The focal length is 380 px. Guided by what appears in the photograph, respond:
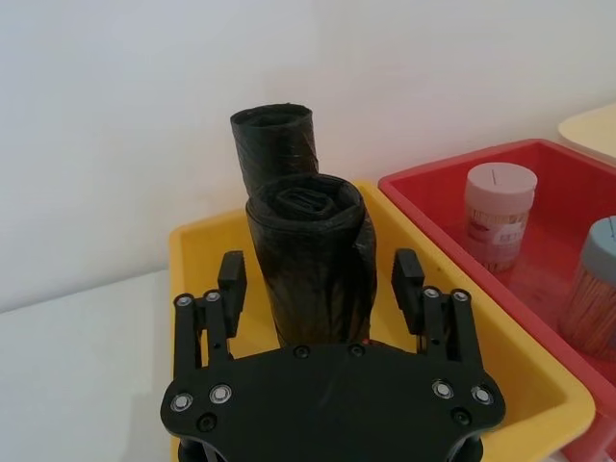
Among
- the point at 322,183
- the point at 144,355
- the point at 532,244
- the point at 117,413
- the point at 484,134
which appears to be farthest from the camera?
the point at 484,134

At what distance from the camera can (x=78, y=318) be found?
357 millimetres

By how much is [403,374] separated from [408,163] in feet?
1.061

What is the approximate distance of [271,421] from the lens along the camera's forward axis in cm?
9.7

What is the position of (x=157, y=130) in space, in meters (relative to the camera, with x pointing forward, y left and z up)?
(0.312, 0.124, 0.084)

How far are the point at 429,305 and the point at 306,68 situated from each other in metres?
0.242

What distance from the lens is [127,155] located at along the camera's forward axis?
0.318 m

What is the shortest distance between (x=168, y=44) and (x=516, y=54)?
346 millimetres

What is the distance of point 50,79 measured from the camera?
264 millimetres

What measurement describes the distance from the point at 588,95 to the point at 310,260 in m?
0.508

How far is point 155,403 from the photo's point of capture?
0.283 meters

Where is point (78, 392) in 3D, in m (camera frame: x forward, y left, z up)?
(0.293, 0.179, -0.125)

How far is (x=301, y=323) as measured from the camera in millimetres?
159

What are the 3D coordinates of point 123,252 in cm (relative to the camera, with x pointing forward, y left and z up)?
(37.5, 18.2, -2.0)

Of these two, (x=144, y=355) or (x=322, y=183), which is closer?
(x=322, y=183)

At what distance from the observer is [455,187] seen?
38.6 cm

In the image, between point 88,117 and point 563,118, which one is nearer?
point 88,117

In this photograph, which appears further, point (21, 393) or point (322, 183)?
point (21, 393)

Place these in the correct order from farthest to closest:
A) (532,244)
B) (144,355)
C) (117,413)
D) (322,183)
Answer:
(532,244), (144,355), (117,413), (322,183)

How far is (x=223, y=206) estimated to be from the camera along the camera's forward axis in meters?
0.375

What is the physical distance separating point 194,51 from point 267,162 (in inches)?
5.06

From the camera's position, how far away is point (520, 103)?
1.397 feet

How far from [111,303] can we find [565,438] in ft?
1.210
